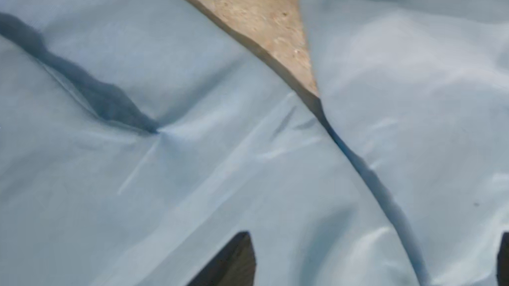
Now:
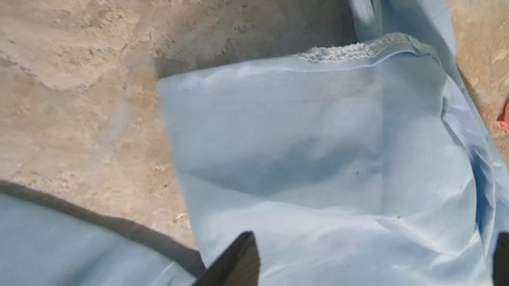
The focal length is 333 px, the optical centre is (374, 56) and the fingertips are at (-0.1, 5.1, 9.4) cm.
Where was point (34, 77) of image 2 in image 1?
out of view
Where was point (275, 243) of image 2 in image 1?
[396, 73]
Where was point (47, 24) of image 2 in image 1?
out of view
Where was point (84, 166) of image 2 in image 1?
out of view
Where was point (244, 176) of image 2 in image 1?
out of view
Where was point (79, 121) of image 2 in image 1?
out of view
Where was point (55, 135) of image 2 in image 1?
out of view
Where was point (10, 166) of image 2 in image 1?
out of view
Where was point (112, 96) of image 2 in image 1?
out of view
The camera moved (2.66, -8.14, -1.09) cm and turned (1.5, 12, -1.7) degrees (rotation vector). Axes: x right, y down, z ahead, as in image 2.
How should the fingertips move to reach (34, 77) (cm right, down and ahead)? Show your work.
In image 1: out of view, so can't triangulate
Estimated depth ≈ 13.2 cm
Right of the camera = (x - centre x) * depth / focal length = (34 - 374) * 13.2 / 333 = -13.5 cm
Down from the camera = (y - centre y) * depth / focal length = (77 - 56) * 13.2 / 333 = 0.8 cm
From the fingertips = (right, down, depth) - fingertips = (-13.5, 0.8, 13.2) - (-0.1, 5.1, 9.4) = (-13.4, -4.3, 3.8) cm
If I closed now, would that point be between the fingertips? no
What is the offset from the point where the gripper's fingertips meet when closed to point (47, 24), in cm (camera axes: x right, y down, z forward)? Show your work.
In image 1: out of view, so can't triangulate
Estimated depth ≈ 13.1 cm
Right of the camera = (x - centre x) * depth / focal length = (47 - 374) * 13.1 / 333 = -12.9 cm
Down from the camera = (y - centre y) * depth / focal length = (24 - 56) * 13.1 / 333 = -1.3 cm
From the fingertips = (right, down, depth) - fingertips = (-12.9, -1.3, 13.1) - (-0.1, 5.1, 9.4) = (-12.8, -6.4, 3.7) cm
If I closed now, would that point be between the fingertips? no
